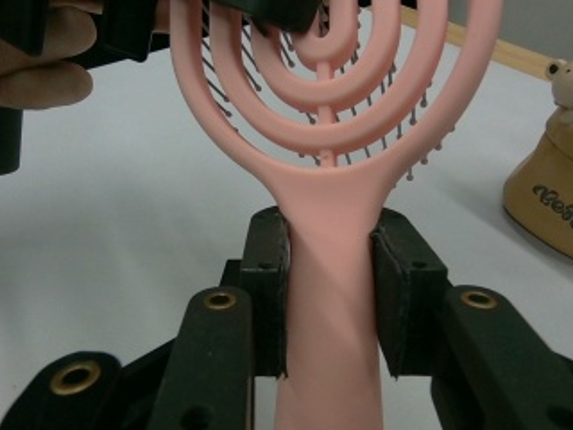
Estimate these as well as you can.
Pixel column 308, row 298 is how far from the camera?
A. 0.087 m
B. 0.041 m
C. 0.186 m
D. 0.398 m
A.
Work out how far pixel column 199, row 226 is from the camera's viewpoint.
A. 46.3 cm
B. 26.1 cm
B.
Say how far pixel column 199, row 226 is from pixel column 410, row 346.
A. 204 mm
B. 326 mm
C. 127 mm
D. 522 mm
A.
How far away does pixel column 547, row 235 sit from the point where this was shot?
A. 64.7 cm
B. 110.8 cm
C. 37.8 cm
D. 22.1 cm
D.
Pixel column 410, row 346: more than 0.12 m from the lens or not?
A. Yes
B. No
B.
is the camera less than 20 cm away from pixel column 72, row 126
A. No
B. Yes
A.
